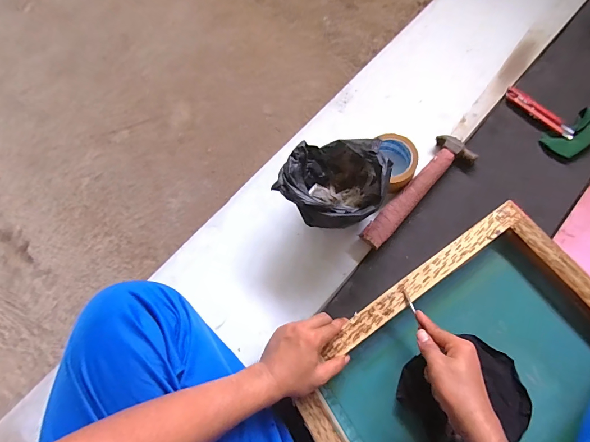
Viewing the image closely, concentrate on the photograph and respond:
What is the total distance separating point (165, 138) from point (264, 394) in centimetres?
57.5

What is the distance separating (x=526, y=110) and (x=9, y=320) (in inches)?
41.27

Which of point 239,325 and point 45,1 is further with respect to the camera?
point 45,1

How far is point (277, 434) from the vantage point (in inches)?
19.62

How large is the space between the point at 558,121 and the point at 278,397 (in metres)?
0.679

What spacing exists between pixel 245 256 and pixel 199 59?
0.507m

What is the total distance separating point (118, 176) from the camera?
0.756 meters

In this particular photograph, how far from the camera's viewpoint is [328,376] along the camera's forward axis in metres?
0.473

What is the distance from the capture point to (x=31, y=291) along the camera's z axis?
69.6 cm

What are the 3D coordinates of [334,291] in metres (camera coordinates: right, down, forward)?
(0.072, 0.123, 0.585)

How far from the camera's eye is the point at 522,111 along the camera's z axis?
60.6 centimetres

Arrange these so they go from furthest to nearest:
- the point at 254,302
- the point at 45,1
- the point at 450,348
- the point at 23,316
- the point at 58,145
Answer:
the point at 45,1 > the point at 58,145 > the point at 23,316 > the point at 254,302 > the point at 450,348

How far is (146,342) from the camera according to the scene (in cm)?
45.6

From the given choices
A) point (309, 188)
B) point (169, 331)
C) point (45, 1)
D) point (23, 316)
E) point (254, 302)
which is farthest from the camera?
point (45, 1)

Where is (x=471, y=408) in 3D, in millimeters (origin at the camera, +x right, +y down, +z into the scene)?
(198, 210, 359)

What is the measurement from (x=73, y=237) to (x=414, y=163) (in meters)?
0.678

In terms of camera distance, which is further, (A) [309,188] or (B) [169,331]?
(A) [309,188]

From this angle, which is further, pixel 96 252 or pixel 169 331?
pixel 96 252

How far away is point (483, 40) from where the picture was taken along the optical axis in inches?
26.60

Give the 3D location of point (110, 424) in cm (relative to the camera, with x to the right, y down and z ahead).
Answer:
(-17.4, 19.5, 34.6)

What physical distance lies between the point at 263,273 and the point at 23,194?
55.9 centimetres

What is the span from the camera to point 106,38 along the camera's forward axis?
893mm

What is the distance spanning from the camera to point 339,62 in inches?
29.78
